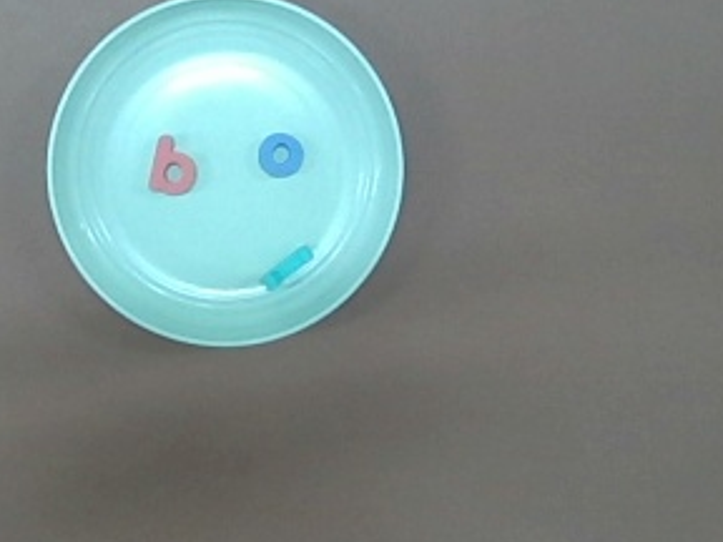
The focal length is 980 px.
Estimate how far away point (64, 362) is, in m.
0.581
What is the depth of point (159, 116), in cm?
55.3
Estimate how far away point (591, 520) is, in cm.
60.8
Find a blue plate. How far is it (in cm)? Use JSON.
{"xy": [227, 144], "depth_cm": 55.7}
